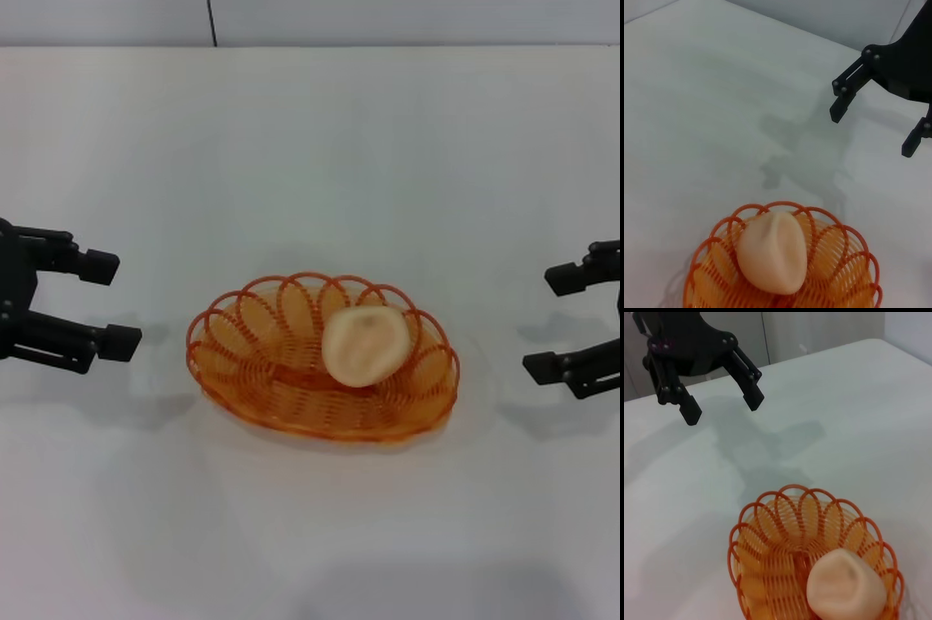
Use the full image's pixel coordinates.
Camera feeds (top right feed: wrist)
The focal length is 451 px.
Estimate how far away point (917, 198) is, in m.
0.53
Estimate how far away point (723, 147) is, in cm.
51.6
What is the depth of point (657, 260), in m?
0.37
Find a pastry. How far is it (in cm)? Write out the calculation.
Pixel: (772, 251)
Edge pixels: (736, 253), (806, 253)
Span in pixels = 806 − 736 = 70 px
Physical span ≈ 5.3 cm
Distance = focal length × physical span / span in pixels = 451 × 5.3 / 70 = 34.1 cm
